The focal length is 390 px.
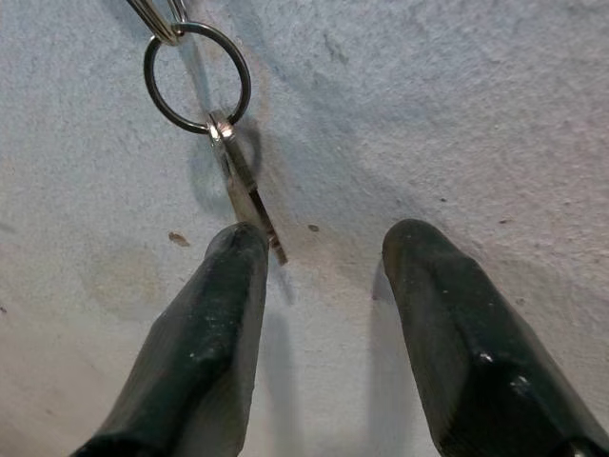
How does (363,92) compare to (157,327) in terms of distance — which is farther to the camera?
(363,92)

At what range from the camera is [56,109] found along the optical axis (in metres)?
0.136

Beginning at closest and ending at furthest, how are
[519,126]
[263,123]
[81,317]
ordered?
[519,126] → [263,123] → [81,317]

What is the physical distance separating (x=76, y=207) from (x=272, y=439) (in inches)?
6.86

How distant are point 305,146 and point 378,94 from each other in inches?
0.97

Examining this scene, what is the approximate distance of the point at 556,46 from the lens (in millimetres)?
75

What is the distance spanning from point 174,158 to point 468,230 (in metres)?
0.094

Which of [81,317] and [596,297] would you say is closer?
[596,297]

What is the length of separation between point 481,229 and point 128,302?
172 mm

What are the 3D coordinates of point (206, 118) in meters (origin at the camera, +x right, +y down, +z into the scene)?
(-0.028, -0.030, 0.112)

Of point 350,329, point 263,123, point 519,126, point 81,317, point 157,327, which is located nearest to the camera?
point 157,327

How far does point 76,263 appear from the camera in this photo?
19.4 cm

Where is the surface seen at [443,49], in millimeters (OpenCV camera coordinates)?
(31, -37, 83)

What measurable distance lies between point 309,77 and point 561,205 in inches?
2.72

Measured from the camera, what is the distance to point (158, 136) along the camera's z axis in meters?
0.125

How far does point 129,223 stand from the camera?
0.159 meters

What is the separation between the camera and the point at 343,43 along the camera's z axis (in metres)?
0.089

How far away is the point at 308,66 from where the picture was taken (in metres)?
0.095

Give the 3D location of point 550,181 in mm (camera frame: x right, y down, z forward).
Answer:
(59, -9, 90)

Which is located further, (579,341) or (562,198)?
(579,341)

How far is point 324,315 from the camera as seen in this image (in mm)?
150

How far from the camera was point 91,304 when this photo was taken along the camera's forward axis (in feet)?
0.705

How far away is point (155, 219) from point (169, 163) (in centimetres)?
3.0
